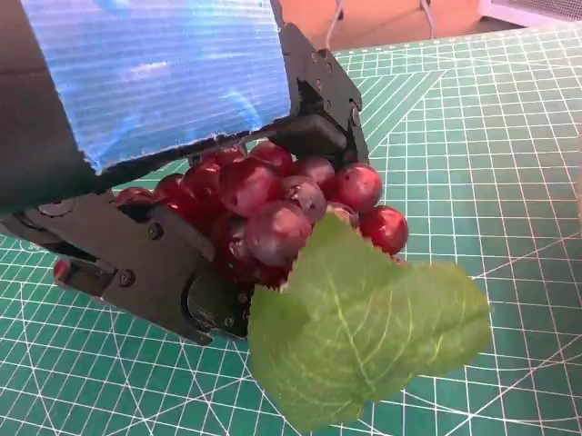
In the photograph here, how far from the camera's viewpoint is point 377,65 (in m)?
0.241

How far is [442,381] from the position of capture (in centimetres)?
11.2

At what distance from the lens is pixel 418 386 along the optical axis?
112mm

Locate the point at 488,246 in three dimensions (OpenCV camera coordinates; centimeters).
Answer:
(7.7, 1.0, 13.8)

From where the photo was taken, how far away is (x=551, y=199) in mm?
145

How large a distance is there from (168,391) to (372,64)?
23.0 centimetres

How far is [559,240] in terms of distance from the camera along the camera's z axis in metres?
0.133

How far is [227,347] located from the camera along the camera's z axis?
0.449 feet

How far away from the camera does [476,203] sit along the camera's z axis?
0.152 meters

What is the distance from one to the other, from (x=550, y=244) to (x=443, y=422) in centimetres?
7.8

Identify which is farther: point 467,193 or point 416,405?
point 467,193

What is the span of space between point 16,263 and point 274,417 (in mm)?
174

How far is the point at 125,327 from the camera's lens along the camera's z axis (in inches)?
6.07

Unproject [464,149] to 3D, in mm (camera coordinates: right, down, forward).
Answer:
(85, -35, 173)

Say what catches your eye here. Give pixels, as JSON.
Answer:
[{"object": "grapes", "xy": [278, 213]}]

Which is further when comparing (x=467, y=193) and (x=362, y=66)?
(x=362, y=66)

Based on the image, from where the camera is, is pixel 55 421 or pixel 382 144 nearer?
pixel 55 421

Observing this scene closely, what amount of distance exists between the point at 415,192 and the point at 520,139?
60mm
